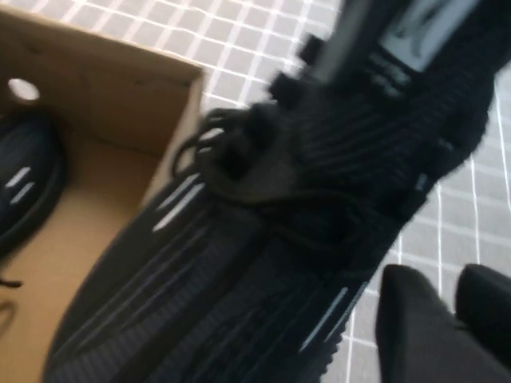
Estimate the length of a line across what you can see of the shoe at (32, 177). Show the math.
Actual size ≈ 10.5 cm
Endpoints: (32, 112), (32, 233)
Apparent size = 233 − 112 = 121 px
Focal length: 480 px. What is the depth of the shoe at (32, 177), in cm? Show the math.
Depth = focal length × actual size / apparent size = 480 × 10.5 / 121 = 41.7 cm
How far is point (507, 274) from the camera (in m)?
0.464
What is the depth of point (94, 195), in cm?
44.4
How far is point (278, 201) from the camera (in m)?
0.154
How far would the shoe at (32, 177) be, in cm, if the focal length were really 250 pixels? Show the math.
Depth = focal length × actual size / apparent size = 250 × 10.5 / 121 = 21.7 cm
